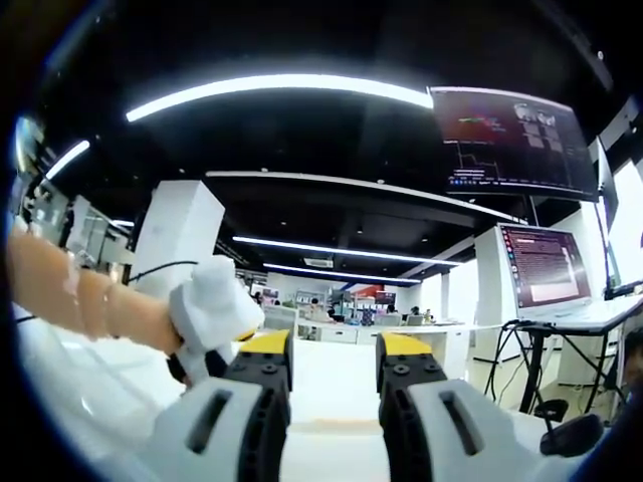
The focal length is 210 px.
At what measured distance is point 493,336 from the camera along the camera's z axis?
2.63m

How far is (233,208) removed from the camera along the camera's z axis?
390.6 centimetres

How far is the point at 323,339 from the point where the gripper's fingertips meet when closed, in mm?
2287

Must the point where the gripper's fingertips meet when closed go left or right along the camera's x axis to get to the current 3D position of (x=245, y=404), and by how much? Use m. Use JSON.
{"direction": "left", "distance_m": 0.038}

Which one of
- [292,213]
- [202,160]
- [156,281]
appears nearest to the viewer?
[156,281]

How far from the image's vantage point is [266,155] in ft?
8.95

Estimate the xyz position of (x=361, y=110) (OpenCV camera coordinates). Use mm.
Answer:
(301, -1461, 2005)

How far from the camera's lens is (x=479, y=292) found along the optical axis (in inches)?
134.33

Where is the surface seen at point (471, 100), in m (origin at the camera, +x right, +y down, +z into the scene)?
(0.397, -0.410, 0.408)

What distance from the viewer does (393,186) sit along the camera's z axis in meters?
2.71

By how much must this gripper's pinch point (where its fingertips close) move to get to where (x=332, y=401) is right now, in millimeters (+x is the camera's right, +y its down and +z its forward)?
(-15, 222, 167)

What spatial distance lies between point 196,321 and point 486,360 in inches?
168.39

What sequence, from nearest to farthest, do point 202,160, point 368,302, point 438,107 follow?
point 438,107 < point 202,160 < point 368,302

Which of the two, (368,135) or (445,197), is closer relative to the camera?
(368,135)

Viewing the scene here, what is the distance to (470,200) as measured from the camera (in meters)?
2.76

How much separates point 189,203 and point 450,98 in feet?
11.12

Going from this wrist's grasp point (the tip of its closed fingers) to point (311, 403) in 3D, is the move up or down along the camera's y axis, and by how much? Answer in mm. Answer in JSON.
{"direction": "down", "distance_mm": 214}

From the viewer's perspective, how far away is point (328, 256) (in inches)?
196.84

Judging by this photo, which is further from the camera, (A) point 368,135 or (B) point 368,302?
(B) point 368,302

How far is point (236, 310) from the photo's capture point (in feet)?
0.49

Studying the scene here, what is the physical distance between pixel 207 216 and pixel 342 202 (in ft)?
7.64

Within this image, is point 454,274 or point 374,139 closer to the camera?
point 374,139

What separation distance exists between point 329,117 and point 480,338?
4389 millimetres

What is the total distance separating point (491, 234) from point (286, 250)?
456.5 cm

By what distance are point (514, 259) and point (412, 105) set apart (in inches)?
84.95

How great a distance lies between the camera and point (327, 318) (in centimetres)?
300.0

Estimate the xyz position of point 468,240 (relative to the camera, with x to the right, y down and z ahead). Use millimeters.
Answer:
(3126, -54, 4209)
